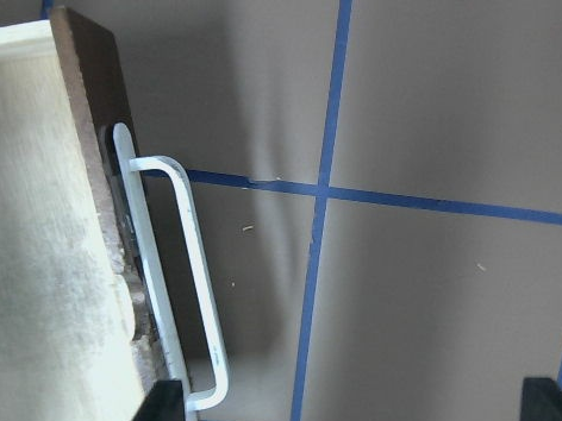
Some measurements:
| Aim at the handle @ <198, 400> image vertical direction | down |
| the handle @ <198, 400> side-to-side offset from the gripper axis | left: 8.9 centimeters |
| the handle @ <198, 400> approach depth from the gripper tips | 18.3 centimeters |
